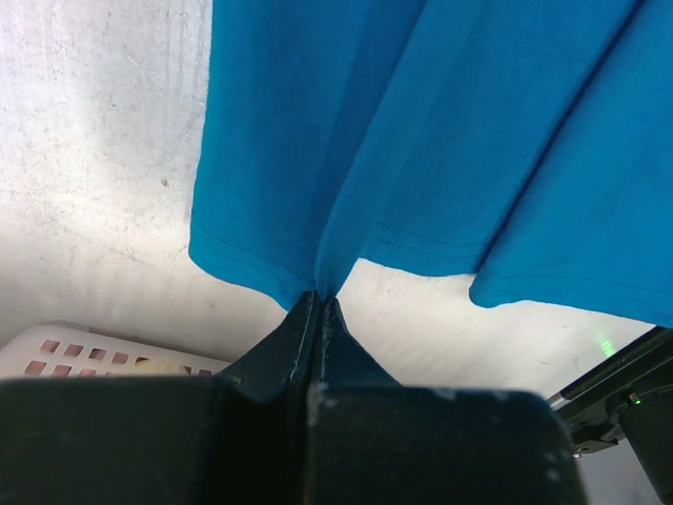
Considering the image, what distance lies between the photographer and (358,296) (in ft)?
0.68

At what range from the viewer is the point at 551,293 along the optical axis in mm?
194

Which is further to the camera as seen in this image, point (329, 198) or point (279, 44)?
point (329, 198)

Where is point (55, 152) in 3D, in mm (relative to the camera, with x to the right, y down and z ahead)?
(-100, -38, 146)

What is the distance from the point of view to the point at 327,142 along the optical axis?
14.6cm

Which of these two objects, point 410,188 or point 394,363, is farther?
point 394,363

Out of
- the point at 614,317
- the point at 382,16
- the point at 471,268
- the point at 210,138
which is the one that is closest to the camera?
the point at 382,16

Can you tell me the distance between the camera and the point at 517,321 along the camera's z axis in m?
0.22

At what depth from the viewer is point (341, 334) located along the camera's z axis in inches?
4.11

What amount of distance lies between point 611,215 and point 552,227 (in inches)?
1.05

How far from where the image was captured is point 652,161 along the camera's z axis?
0.15 meters

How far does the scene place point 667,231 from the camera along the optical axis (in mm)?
178

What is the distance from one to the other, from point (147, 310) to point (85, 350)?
0.109 feet

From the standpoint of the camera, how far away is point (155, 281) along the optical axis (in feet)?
0.64

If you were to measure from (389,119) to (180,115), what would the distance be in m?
0.07

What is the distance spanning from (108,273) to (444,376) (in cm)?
20.2

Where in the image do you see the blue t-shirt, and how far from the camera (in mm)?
(421, 147), 147 mm

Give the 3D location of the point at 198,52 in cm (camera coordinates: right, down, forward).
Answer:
(-4.1, -6.2, 12.4)
